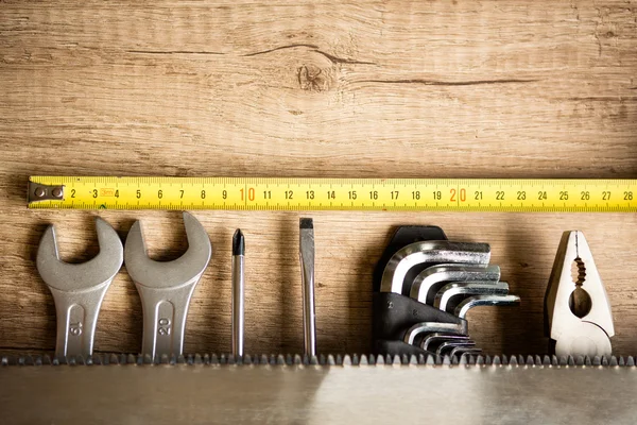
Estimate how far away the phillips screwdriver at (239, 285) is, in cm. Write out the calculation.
Opposite edges: (238, 229), (238, 357)
Physical span parallel to the image plane ≈ 5.8 cm
Span in the image = 357 − 229 = 128 px
Focal length ≈ 960 px
Distance from the camera = focal length × physical span / span in the image = 960 × 5.8 / 128 = 43.5 cm
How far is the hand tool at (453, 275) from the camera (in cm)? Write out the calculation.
Opposite edges: (409, 293), (498, 266)
Physical span parallel to the image plane ≈ 4.3 cm
Span in the image = √((498 − 409)² + (293 − 266)²) = 93 px
Distance from the camera = focal length × physical span / span in the image = 960 × 4.3 / 93 = 44.4 cm
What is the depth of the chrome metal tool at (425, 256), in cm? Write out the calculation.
Opposite edges: (380, 281), (489, 244)
Physical span parallel to the image plane ≈ 5.3 cm
Span in the image = √((489 − 380)² + (281 − 244)²) = 115 px
Distance from the camera = focal length × physical span / span in the image = 960 × 5.3 / 115 = 44.2 cm
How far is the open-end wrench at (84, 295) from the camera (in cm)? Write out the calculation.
Opposite edges: (52, 224), (71, 356)
Physical span parallel to the image plane ≈ 6.1 cm
Span in the image = √((71 − 52)² + (356 − 224)²) = 133 px
Distance from the camera = focal length × physical span / span in the image = 960 × 6.1 / 133 = 44.0 cm
